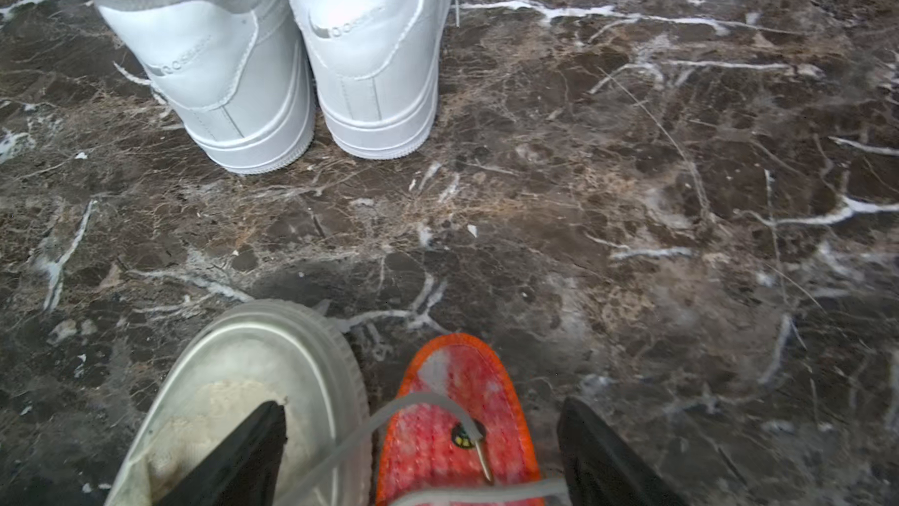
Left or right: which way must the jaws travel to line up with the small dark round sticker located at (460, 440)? I'd say right.
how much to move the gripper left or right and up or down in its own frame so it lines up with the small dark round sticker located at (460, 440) The gripper should go 0.020 meters to the right and 0.074 meters down.
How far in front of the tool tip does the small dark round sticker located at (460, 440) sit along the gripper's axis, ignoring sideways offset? Roughly 0.042 meters ahead of the tips.
